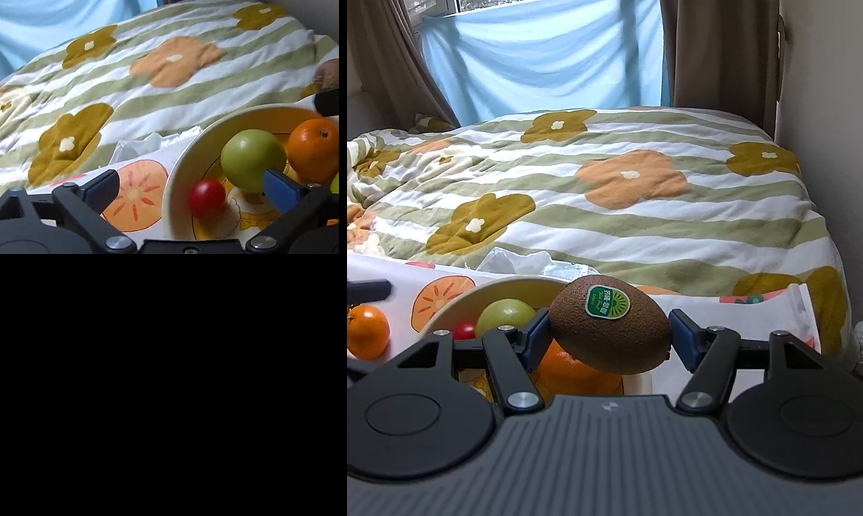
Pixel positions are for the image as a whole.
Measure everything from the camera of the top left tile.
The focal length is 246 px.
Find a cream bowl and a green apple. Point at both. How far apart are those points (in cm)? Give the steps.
Cream bowl: pixel (174, 178), depth: about 20.3 cm
Green apple: pixel (253, 160), depth: about 18.3 cm
Difference in the image plane: about 6.5 cm
Depth difference = 20.3 - 18.3 = 2.0 cm
Total distance = sqrt(difference in the image plane^2 + depth difference^2) = sqrt(6.5^2 + 2.0^2) = 6.8 cm
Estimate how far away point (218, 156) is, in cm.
23.6
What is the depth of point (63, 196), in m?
0.086
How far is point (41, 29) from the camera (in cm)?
119.2
